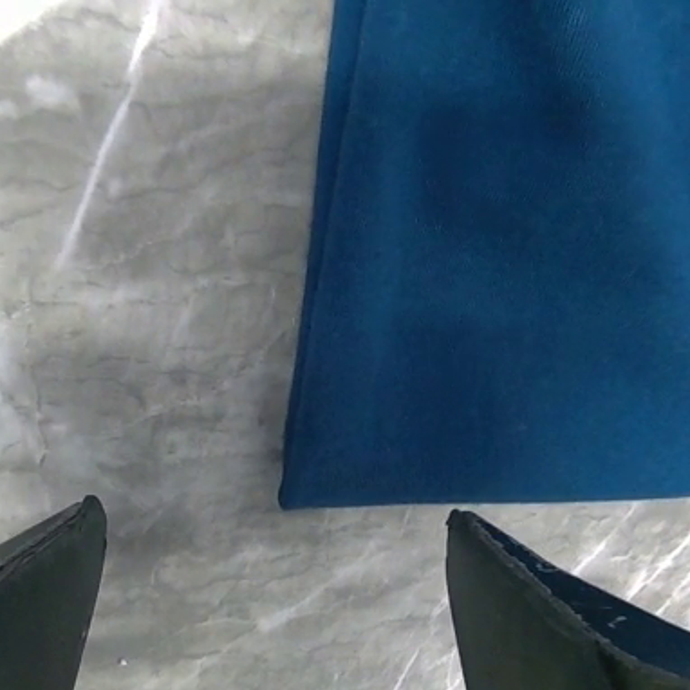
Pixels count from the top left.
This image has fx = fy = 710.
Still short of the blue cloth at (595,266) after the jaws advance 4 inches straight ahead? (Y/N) N
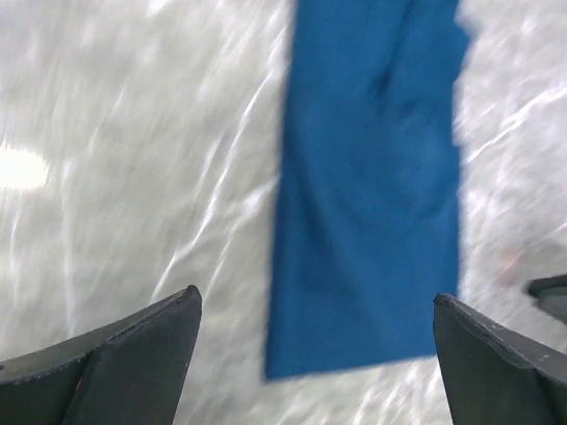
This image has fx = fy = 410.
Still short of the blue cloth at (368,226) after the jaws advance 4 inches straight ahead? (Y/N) Y
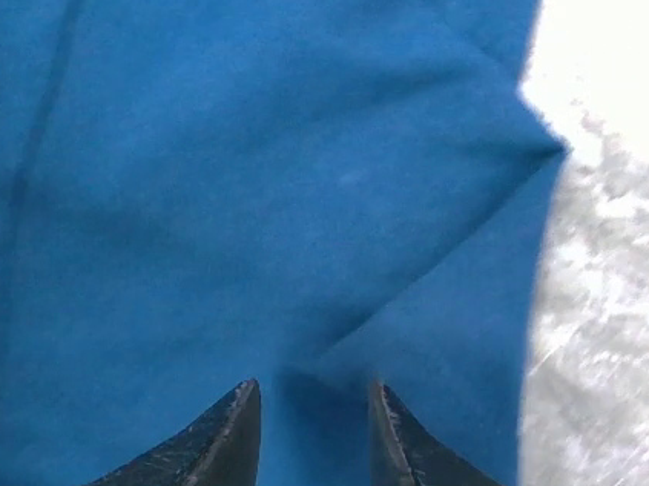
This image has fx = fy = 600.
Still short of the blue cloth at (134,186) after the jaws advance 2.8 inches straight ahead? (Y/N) N
